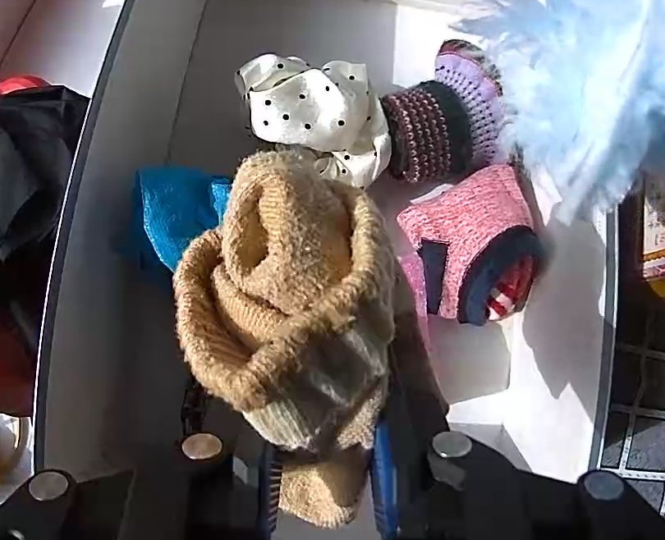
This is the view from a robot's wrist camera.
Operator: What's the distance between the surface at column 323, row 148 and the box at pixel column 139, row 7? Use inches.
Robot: Approximately 4 in.
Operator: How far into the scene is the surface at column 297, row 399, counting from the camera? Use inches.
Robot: Approximately 3 in.
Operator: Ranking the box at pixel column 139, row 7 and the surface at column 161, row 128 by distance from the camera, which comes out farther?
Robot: The surface at column 161, row 128.
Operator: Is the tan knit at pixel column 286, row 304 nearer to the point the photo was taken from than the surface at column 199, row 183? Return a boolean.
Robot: True
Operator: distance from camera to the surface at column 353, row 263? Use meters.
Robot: Approximately 0.09 m.
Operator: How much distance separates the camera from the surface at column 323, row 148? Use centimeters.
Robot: Approximately 22 cm.
